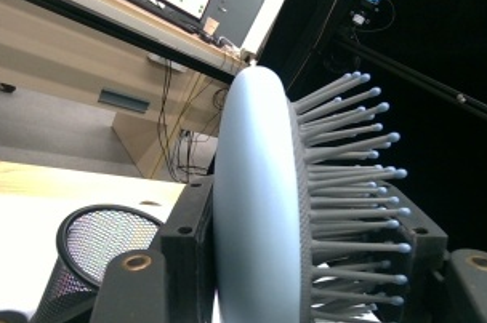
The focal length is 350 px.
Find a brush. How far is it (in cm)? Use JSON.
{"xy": [287, 162], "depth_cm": 7.7}
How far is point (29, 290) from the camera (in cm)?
27.5
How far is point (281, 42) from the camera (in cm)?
137.6
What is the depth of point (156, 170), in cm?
176.2
